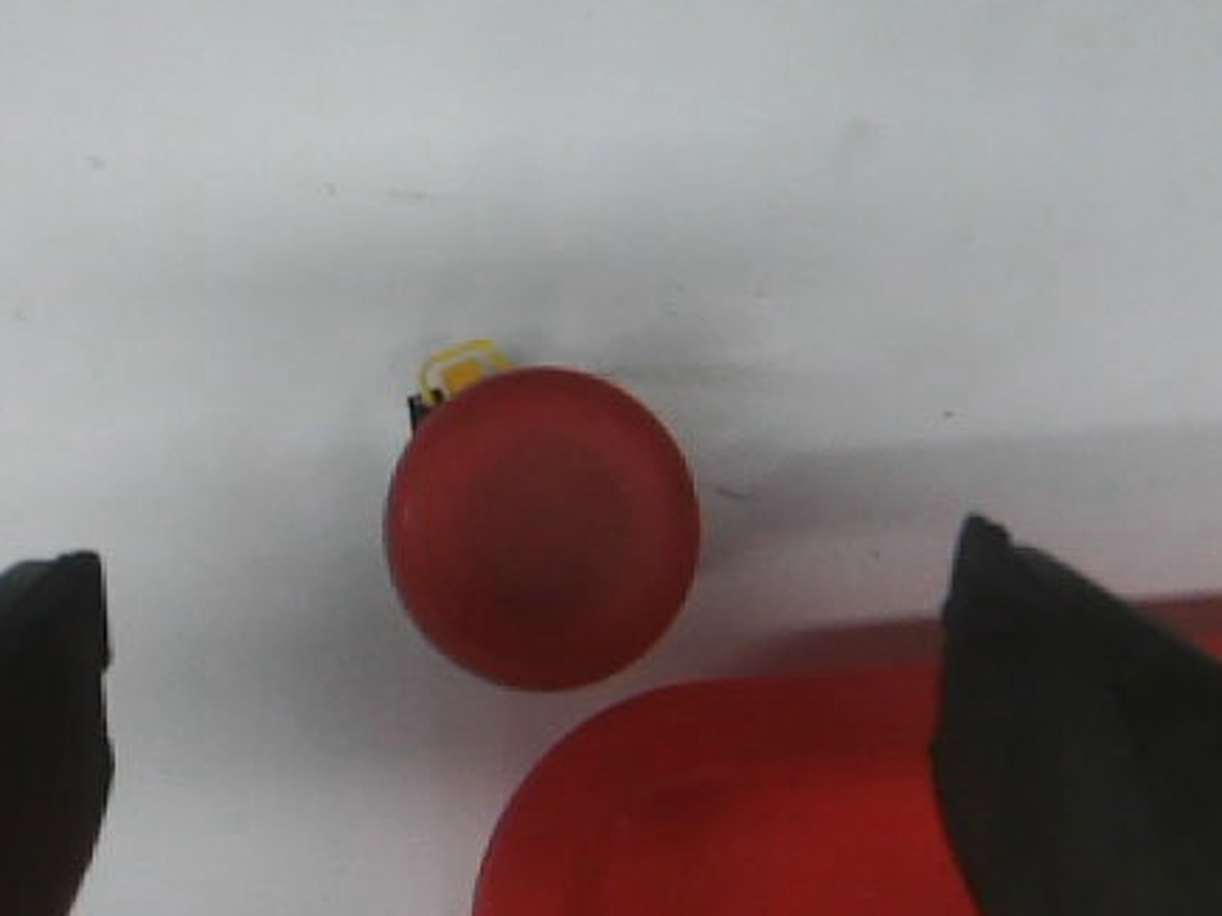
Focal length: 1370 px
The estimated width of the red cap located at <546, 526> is 40 mm.
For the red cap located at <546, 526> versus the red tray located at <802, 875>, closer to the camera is the red cap.
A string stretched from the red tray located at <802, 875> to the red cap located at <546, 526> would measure 110 mm.
